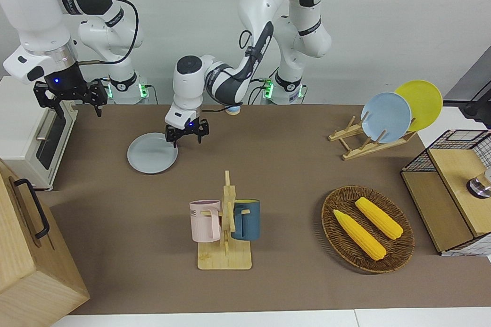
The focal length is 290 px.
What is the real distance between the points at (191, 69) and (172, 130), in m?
0.26
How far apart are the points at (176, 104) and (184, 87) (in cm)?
8.2
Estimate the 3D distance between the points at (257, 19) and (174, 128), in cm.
41.2
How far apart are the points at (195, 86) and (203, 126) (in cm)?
21.2
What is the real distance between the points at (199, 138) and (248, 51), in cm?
35.5
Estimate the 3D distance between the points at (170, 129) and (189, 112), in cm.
12.2
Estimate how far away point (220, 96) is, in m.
0.82
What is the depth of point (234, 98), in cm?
81.5
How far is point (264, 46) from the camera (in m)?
0.81
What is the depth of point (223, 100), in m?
0.82
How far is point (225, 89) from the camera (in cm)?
79.9
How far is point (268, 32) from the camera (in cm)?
79.6
